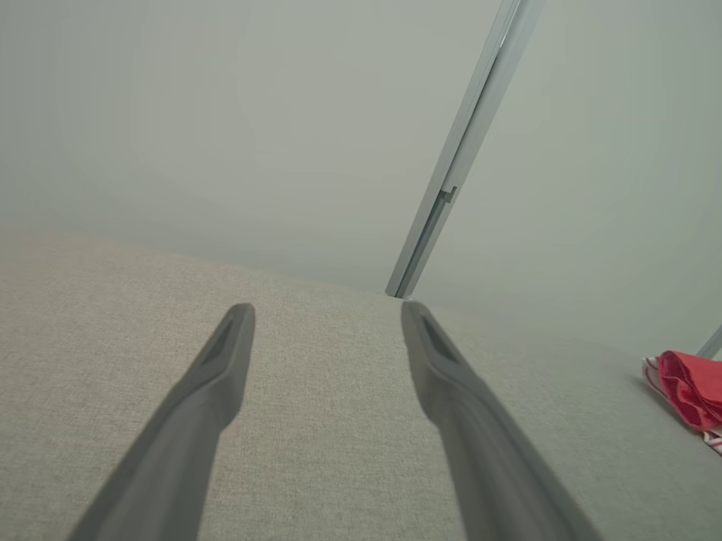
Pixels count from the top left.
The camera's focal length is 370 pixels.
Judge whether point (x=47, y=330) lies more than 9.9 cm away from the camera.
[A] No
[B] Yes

[B] Yes

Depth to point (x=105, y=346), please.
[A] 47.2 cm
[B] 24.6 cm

[B] 24.6 cm

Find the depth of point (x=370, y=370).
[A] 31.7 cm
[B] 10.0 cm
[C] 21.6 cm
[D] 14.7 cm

[A] 31.7 cm

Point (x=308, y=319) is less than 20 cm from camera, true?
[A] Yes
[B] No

[B] No

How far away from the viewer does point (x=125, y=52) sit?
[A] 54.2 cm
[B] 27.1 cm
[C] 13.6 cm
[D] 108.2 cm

[A] 54.2 cm

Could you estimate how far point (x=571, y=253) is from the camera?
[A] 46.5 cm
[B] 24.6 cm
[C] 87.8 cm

[C] 87.8 cm

